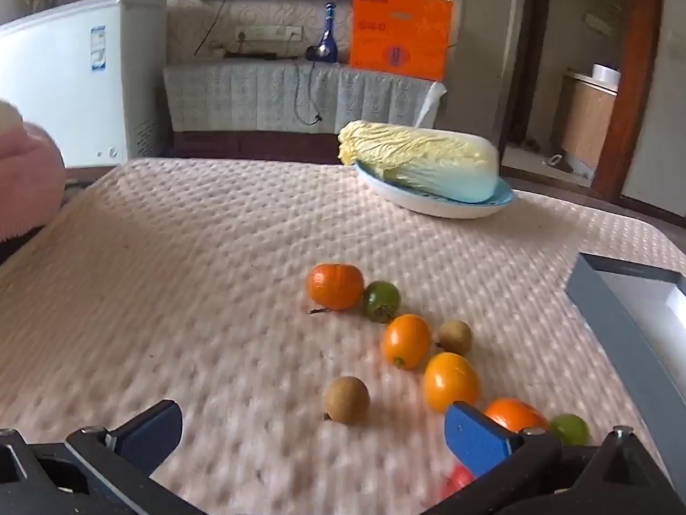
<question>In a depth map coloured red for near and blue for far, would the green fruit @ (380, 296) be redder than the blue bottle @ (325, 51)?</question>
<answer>yes</answer>
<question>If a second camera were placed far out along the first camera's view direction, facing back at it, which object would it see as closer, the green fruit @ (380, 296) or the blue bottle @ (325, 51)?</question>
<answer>the blue bottle</answer>
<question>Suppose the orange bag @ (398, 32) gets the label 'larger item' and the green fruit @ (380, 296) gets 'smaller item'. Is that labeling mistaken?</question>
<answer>no</answer>
